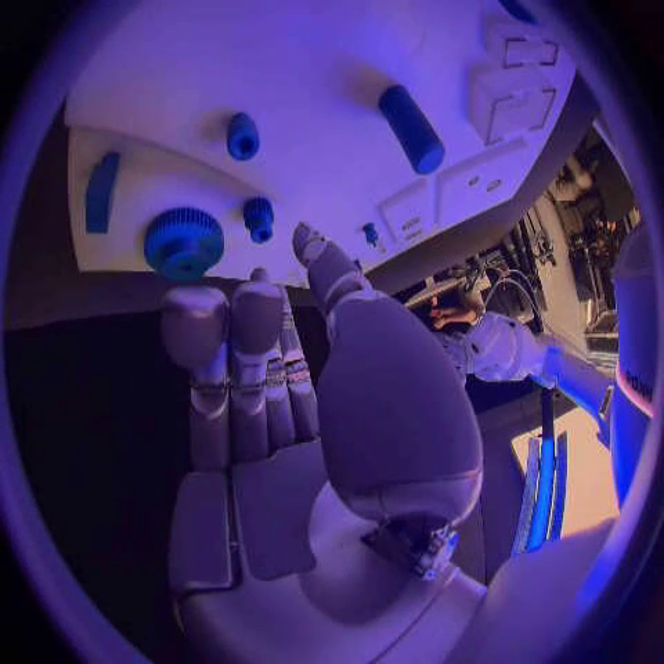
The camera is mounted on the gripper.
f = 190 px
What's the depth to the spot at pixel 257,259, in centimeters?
I'd estimate 17.9 centimeters.
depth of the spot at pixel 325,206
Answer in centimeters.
14.0 centimeters, roughly.
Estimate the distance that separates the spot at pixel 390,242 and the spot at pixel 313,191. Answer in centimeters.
Looks like 17.1 centimeters.
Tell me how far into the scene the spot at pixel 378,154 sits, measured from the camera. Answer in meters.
It's about 0.098 meters away.
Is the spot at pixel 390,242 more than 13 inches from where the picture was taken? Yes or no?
no
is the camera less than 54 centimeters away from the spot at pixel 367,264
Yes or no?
yes
